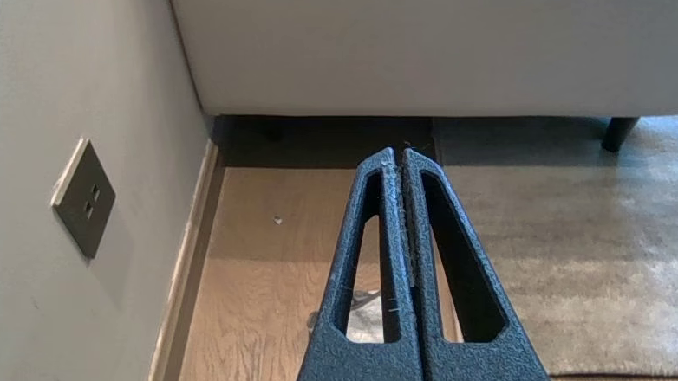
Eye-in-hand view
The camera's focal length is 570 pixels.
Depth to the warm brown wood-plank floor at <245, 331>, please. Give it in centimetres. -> about 84.4 centimetres
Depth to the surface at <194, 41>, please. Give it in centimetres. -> about 83.5 centimetres
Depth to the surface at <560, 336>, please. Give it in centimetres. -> about 81.6 centimetres
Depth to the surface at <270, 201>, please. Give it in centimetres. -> about 101.1 centimetres
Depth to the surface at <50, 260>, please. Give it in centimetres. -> about 49.3 centimetres
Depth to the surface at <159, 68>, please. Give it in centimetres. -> about 75.6 centimetres
